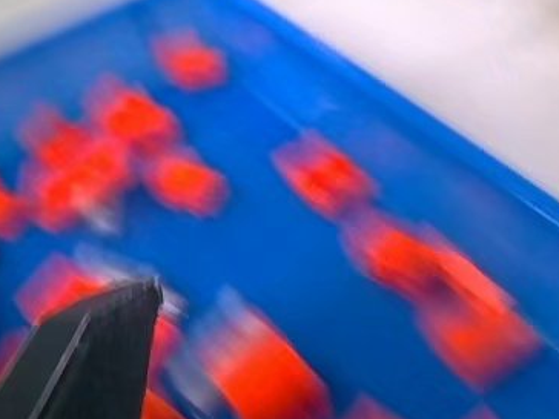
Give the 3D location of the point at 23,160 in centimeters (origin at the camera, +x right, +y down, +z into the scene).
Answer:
(-13.8, -2.6, 33.0)

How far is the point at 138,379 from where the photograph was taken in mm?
90

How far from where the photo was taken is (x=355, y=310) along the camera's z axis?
0.243m

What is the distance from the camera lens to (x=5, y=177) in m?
0.324

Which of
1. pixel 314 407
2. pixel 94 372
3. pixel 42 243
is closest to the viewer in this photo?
pixel 94 372

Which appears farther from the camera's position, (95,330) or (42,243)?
(42,243)

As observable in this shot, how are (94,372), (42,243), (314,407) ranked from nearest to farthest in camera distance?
(94,372), (314,407), (42,243)

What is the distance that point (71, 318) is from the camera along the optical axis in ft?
0.250

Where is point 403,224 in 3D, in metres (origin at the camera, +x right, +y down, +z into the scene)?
(0.054, 0.007, 0.265)

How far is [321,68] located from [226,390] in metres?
0.194

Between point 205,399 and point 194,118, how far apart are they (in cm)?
16.9

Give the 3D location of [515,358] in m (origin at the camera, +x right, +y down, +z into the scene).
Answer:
(0.085, 0.053, 0.213)

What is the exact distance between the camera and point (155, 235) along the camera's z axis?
0.952 feet

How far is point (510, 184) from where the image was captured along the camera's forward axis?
260 millimetres

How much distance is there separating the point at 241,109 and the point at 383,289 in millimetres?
143

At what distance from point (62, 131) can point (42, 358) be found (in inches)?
11.60

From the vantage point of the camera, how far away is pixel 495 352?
0.216 meters

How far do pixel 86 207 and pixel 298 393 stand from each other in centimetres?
15.2

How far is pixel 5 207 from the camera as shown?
308 mm

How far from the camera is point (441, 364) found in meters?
0.218

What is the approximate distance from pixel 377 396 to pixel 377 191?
10.3 cm

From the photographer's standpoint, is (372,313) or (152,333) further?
(372,313)

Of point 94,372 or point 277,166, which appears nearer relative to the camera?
point 94,372
